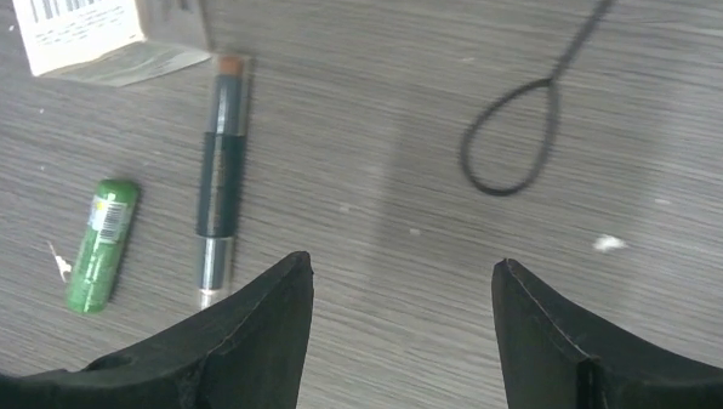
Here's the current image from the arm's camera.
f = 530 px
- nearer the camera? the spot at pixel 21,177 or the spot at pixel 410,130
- the spot at pixel 410,130
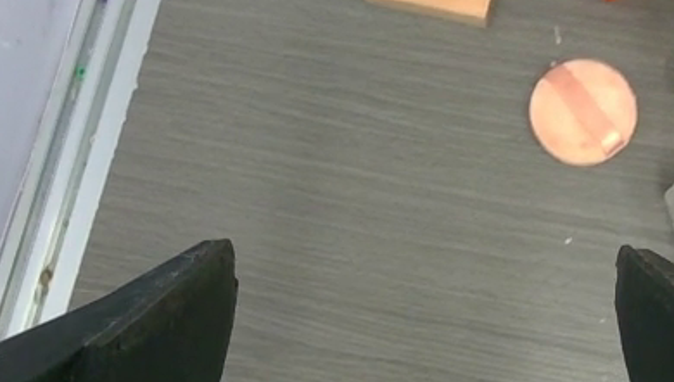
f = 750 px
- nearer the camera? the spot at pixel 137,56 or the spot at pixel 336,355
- the spot at pixel 336,355
